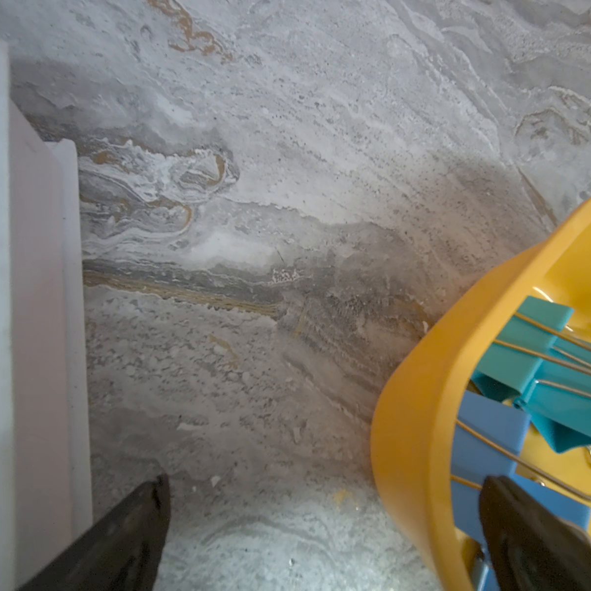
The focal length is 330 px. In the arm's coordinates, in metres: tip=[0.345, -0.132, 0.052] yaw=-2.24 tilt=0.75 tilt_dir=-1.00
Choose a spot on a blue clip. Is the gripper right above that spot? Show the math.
Blue clip: pixel (492, 435)
Where the gripper would land: (298, 457)
Gap right in the image ≈ 0.070 m
Gap up in the image ≈ 0.008 m
Image right, in the arm's axes = (cos(yaw), sin(yaw)) = (cos(-2.24), sin(-2.24)) = (-0.620, -0.784)
Image up, in the arm's axes = (-sin(yaw), cos(yaw)) = (0.784, -0.620)
Move = gap right · image right + gap up · image up = 0.070 · (-0.620, -0.784) + 0.008 · (0.784, -0.620) = (-0.037, -0.060) m
Target = tip + move = (0.345, -0.132) + (-0.037, -0.060) = (0.308, -0.192) m
Length of the move = √((-0.037)² + (-0.060)²) = 0.070 m
Lined up (within 0.02 m)? 0.070 ≥ 0.02, so no
